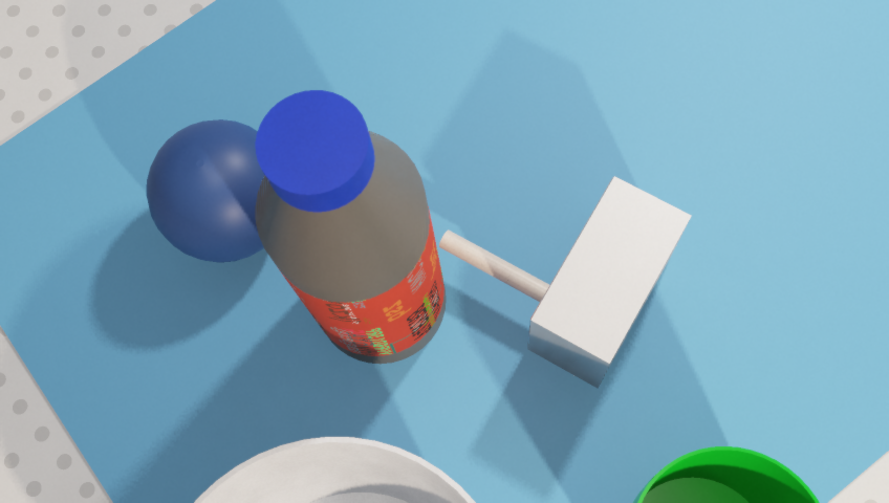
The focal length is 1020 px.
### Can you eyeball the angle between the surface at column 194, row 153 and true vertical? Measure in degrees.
approx. 80°

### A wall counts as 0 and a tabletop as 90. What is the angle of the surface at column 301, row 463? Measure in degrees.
approx. 10°

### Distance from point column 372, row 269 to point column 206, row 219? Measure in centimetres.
approx. 10.5 centimeters

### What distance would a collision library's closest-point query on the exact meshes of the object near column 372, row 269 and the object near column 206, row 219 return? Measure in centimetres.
approx. 1.8 centimeters

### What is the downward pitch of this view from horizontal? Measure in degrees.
approx. 72°

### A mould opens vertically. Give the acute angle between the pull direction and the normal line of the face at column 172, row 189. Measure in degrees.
approx. 30°

